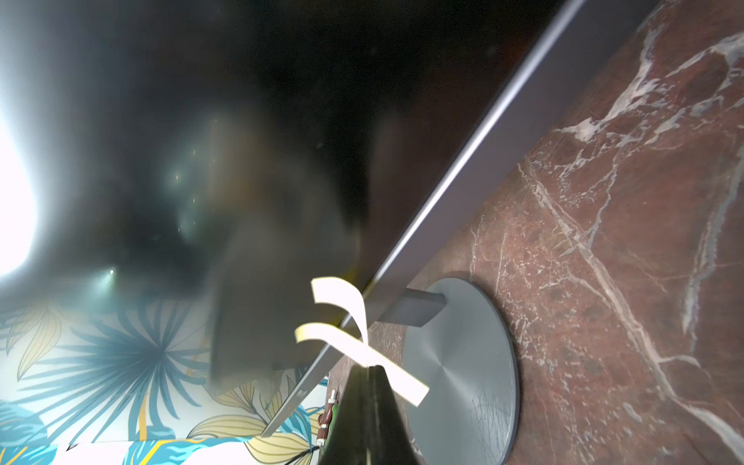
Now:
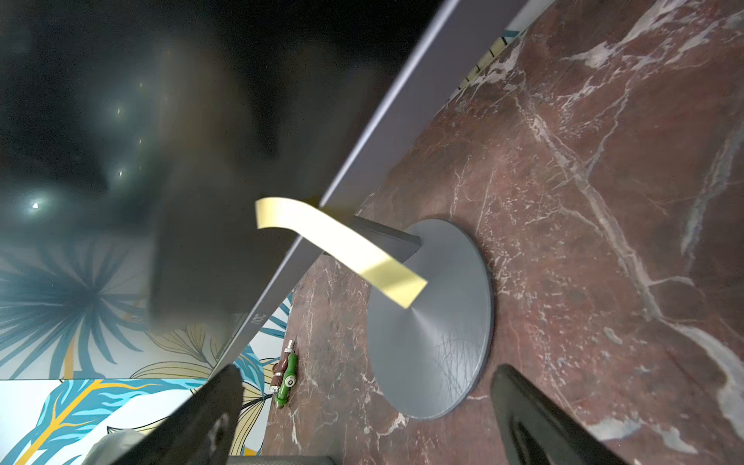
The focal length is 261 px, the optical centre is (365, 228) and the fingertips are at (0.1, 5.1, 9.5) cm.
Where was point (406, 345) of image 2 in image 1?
[442, 404]
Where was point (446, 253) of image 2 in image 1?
[468, 314]
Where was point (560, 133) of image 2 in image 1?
[561, 201]
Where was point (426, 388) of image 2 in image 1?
[464, 452]
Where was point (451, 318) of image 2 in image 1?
[479, 382]
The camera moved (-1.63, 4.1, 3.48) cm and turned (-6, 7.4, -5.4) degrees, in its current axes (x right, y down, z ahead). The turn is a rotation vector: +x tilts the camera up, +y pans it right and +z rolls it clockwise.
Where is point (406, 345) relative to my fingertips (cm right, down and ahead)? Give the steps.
Match in image 1: (442, 404)
Lens distortion: small, but non-square pixels can throw off triangulation
Depth ≈ 29.0 cm
Right of the camera ≈ 4.5 cm
Down from the camera ≈ 12.1 cm
Offset = (right, down, depth) - fingertips = (4.5, 12.1, 29.0) - (0.1, 5.1, 9.5) = (4.4, 7.0, 19.5) cm
Between the fingers? no
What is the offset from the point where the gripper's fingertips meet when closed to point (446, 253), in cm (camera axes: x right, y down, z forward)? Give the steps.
Match in image 1: (468, 314)
Lens distortion: small, but non-square pixels can throw off triangulation
Depth ≈ 27.4 cm
Right of the camera ≈ 8.4 cm
Down from the camera ≈ 2.5 cm
Offset = (right, down, depth) - fingertips = (8.4, 2.5, 27.4) - (0.1, 5.1, 9.5) = (8.3, -2.6, 17.9) cm
Between the fingers? no
